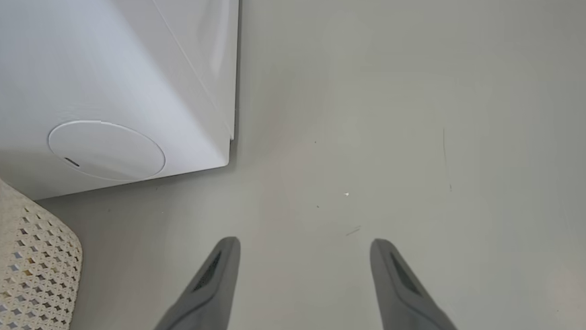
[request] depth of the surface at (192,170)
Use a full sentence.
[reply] The distance from the camera to the surface at (192,170) is 361 millimeters.
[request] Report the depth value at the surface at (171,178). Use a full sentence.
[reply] The surface at (171,178) is at a depth of 388 millimeters.
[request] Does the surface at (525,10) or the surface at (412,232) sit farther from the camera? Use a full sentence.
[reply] Ranking the surface at (525,10) and the surface at (412,232) by depth, the farther comes out as the surface at (525,10).
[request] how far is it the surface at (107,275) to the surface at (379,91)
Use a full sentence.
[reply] Measured in 3D, the distance from the surface at (107,275) to the surface at (379,91) is 362 millimeters.
